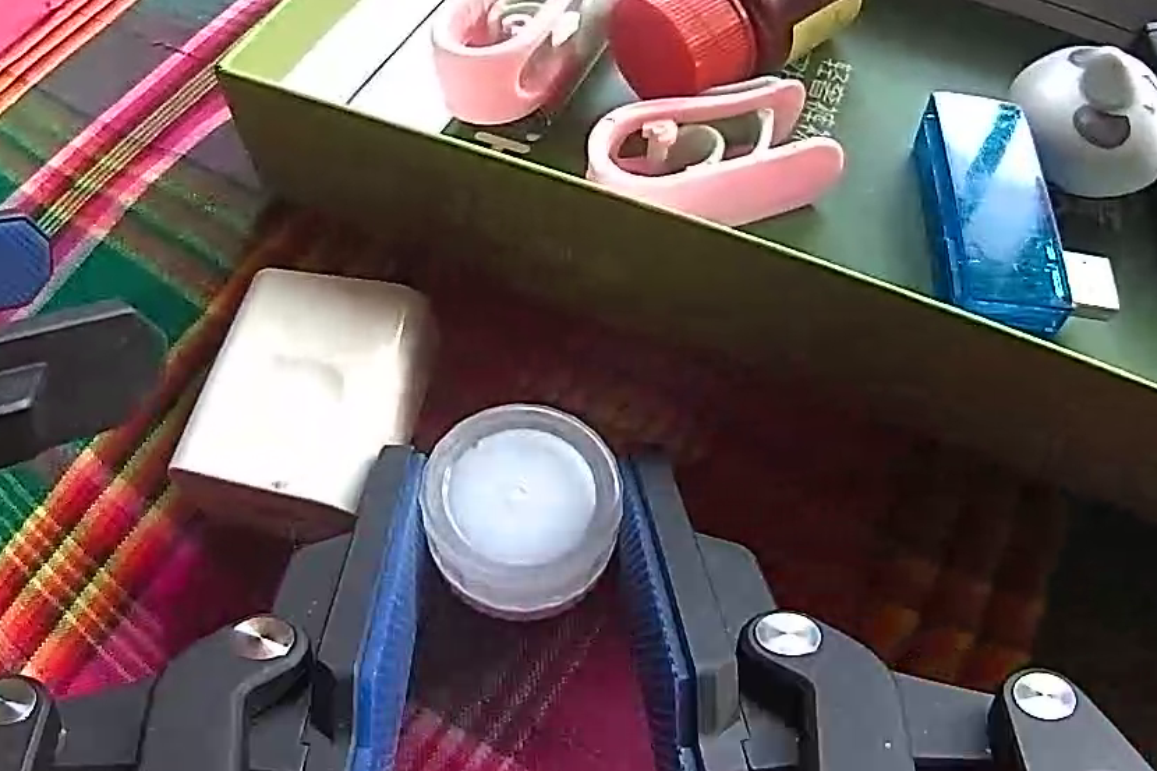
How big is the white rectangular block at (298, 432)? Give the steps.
Physical size ≈ 4.4 cm
Edge pixels: (257, 525), (367, 279)
Size in pixels = √((367 − 257)² + (525 − 279)²) = 269 px
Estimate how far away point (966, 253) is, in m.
0.13
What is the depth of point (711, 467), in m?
0.13
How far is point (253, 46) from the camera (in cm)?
15.4
